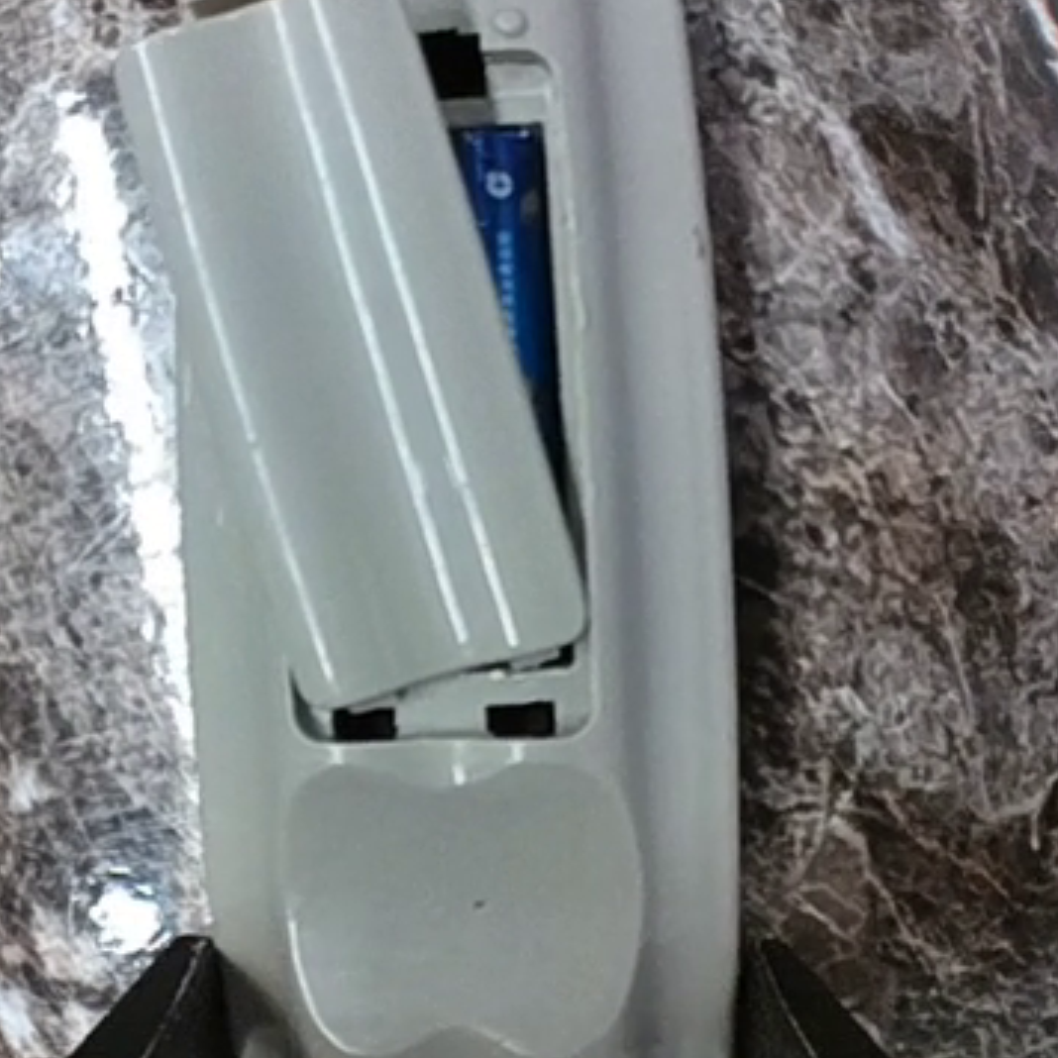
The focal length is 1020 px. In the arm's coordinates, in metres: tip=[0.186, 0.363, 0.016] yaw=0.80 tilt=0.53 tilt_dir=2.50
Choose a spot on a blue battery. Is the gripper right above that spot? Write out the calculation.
Blue battery: pixel (503, 167)
Where the gripper would land: (484, 992)
Gap right in the picture ≈ 0.003 m
Gap up in the picture ≈ 0.076 m
Picture right, in the arm's axes = (cos(yaw), sin(yaw)) = (cos(0.80), sin(0.80)) = (0.697, 0.717)
Picture up, in the arm's axes = (-sin(yaw), cos(yaw)) = (-0.717, 0.697)
Move = gap right × picture right + gap up × picture up = 0.003 × (0.697, 0.717) + 0.076 × (-0.717, 0.697) = (-0.052, 0.055) m
New position = tip + move = (0.186, 0.363) + (-0.052, 0.055) = (0.134, 0.418) m
Distance to move = √((-0.052)² + 0.055²) = 0.076 m
Lined up (within 0.02 m)? 0.076 ≥ 0.02, so no
